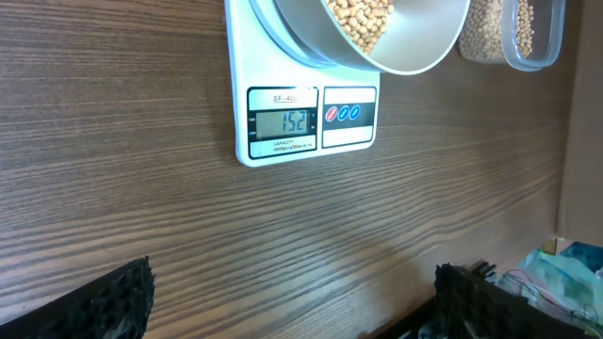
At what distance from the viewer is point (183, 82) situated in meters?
0.216

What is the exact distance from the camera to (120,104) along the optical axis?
0.196m

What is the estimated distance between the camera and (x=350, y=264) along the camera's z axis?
0.341 metres

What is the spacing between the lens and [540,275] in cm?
92.8

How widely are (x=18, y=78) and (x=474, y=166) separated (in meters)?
0.530

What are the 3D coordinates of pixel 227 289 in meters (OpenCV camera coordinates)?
(-0.063, 0.100, 0.257)

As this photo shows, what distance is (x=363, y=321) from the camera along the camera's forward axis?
36.8 cm

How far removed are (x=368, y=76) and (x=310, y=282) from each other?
0.210 metres

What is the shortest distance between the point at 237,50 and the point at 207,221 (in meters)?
0.130

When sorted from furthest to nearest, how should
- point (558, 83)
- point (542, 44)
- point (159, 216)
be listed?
point (558, 83) → point (542, 44) → point (159, 216)

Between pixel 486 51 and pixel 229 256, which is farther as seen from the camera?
pixel 486 51

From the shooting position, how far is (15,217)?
0.568 feet

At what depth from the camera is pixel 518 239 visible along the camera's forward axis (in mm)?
629

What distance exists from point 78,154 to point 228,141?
0.320 ft

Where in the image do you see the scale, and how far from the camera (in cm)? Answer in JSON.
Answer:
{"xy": [301, 122], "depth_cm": 25.7}

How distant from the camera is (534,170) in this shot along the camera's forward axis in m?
0.633

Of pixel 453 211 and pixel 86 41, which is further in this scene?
pixel 453 211

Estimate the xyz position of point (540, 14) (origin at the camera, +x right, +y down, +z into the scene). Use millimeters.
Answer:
(341, -224, 433)
